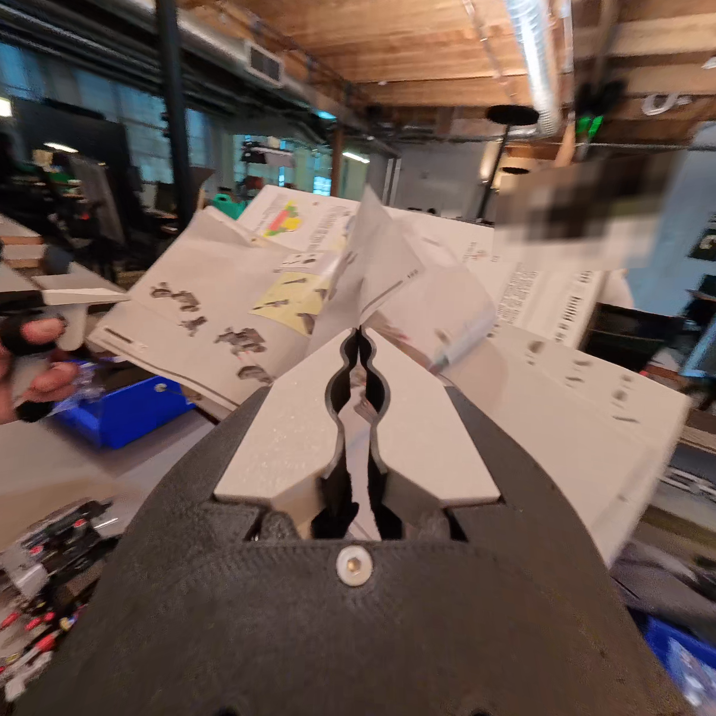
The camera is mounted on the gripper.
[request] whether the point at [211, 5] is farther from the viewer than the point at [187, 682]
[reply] yes
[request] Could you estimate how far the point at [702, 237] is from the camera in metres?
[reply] 4.895 m
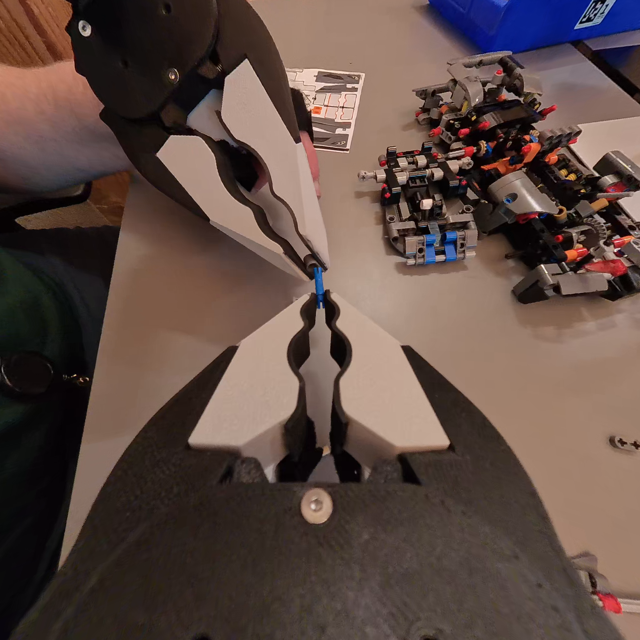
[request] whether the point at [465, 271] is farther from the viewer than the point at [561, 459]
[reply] yes
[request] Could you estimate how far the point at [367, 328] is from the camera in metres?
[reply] 0.103 m
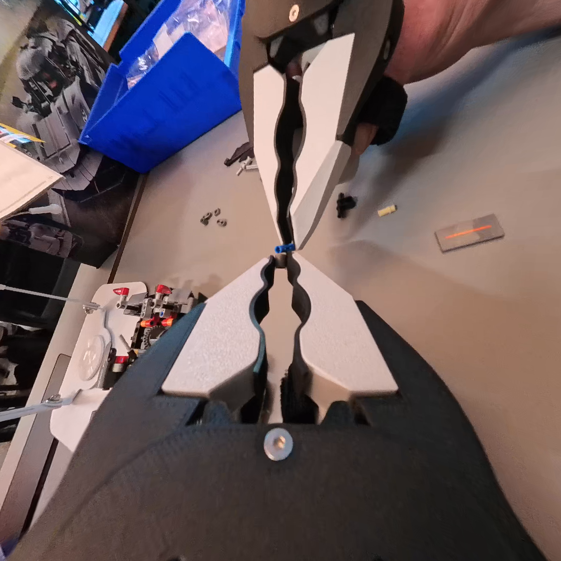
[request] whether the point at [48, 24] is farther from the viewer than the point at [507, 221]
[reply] yes
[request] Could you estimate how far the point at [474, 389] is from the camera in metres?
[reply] 0.130 m
